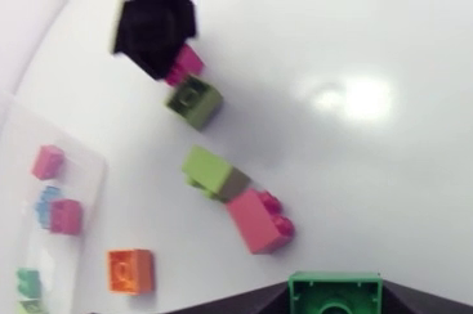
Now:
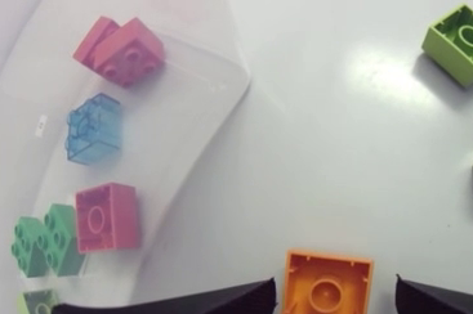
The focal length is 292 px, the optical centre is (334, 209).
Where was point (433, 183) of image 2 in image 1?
[179, 198]
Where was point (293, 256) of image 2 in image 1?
[108, 252]
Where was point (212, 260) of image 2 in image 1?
[97, 265]
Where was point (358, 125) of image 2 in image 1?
[144, 175]
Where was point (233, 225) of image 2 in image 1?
[102, 244]
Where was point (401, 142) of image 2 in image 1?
[163, 178]
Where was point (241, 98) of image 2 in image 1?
[100, 174]
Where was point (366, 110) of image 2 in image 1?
[147, 164]
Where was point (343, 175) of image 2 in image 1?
[139, 206]
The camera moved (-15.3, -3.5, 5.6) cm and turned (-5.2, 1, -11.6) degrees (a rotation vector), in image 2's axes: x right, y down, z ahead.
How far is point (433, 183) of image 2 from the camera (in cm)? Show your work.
Match in image 1: (179, 198)
Lens distortion: too large to triangulate
Depth ≈ 12.7 cm
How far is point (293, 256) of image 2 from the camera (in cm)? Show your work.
Match in image 1: (108, 252)
Lens distortion: too large to triangulate
Depth ≈ 10.5 cm
